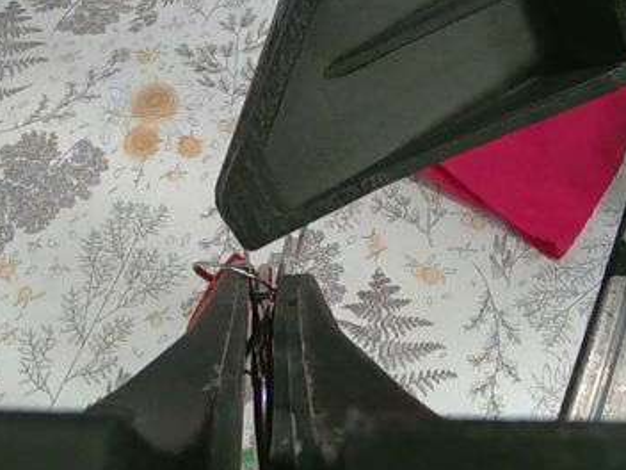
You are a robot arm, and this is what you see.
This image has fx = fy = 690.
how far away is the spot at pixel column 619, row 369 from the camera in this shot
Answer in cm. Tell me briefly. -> Roughly 46.5cm.
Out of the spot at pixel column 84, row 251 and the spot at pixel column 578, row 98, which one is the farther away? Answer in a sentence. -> I'd go with the spot at pixel column 84, row 251.
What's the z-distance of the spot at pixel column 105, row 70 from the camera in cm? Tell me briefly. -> 57.7cm.
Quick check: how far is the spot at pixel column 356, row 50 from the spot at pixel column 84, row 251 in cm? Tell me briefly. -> Best guess: 41.0cm.
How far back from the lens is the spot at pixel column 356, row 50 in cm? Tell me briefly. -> Depth: 12.5cm.
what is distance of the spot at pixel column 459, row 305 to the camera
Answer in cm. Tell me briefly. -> 48.4cm or so.
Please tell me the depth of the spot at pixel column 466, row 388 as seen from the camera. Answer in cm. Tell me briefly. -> 45.5cm from the camera.
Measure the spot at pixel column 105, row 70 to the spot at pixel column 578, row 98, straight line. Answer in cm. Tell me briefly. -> Roughly 51.9cm in a straight line.
